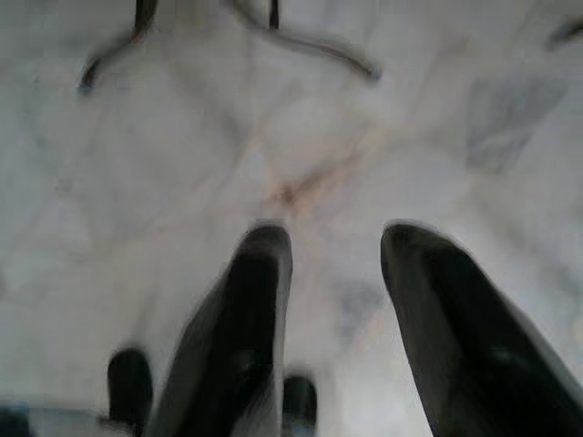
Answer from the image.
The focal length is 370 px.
### Quick one: depth of the point at (559, 182)? Reply in plain English.
73.6 cm, roughly.

### Work out how far the point at (545, 200) is from the point at (39, 135). Reply in plain English.
About 110.3 cm.

### How far does the camera sit from the point at (87, 167)? Reply in plain English.
It's 82.0 cm away.

### Can you tell how far the point at (497, 81) is from the camera? Reply in plain English.
I'd say 79.4 cm.

### Is the camera closer to the point at (545, 200) than to the point at (39, 135)? Yes or no?
Yes.

